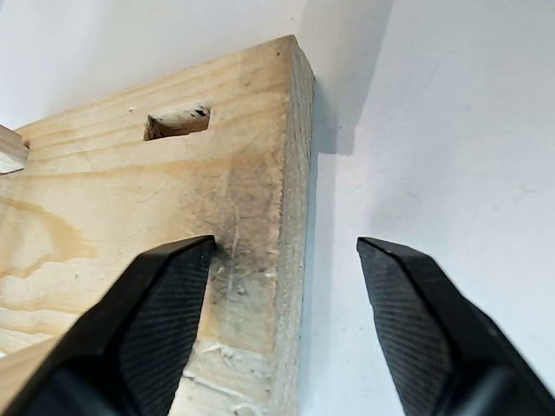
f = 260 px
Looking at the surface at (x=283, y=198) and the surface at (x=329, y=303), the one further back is the surface at (x=329, y=303).
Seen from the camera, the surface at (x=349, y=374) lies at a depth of 104 millimeters.
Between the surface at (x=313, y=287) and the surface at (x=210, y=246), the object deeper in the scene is the surface at (x=313, y=287).
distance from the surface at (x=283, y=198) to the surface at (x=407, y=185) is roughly 55 millimeters
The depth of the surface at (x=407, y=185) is 109 millimeters.
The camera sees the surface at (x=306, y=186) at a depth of 118 millimeters.
